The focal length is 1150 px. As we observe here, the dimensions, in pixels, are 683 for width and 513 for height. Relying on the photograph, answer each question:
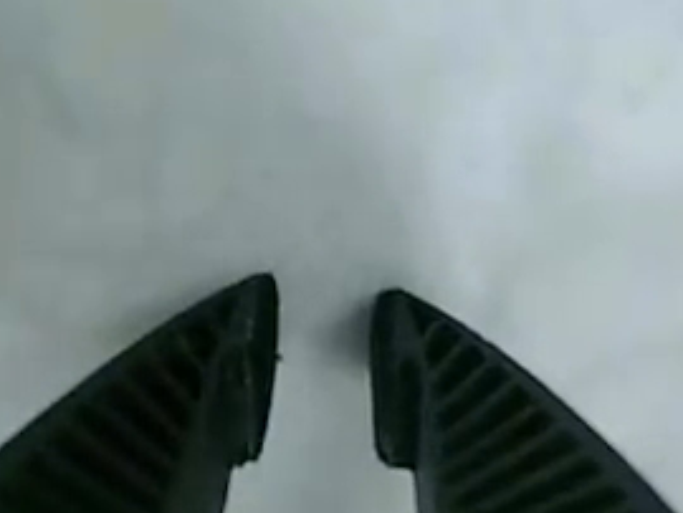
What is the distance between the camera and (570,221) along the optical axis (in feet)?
0.434

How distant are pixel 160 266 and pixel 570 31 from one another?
2.11 inches

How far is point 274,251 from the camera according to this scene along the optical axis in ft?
0.437

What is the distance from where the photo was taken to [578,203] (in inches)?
5.17

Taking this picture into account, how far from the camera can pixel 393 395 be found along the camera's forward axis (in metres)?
0.121

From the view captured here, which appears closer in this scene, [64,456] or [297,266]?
[64,456]

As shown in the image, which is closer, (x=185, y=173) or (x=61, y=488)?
(x=61, y=488)

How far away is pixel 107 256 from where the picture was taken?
13.3 centimetres

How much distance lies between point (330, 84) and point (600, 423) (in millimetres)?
54

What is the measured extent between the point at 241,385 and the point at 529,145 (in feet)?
0.138

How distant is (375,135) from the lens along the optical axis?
12.8 centimetres

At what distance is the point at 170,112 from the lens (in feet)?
0.413

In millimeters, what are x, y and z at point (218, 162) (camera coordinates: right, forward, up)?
(-14, 129, 11)

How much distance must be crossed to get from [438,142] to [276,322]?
0.028 meters

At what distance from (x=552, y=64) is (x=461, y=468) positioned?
0.047m

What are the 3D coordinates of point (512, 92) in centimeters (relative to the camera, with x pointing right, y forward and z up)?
(1.9, 12.6, 1.8)

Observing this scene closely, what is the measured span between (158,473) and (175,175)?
39 mm

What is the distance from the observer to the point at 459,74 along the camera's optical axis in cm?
12.5

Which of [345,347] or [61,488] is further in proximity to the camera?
[345,347]

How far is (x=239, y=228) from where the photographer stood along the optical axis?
0.132 m

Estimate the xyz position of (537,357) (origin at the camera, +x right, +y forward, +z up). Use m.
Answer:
(0.024, 0.139, -0.012)
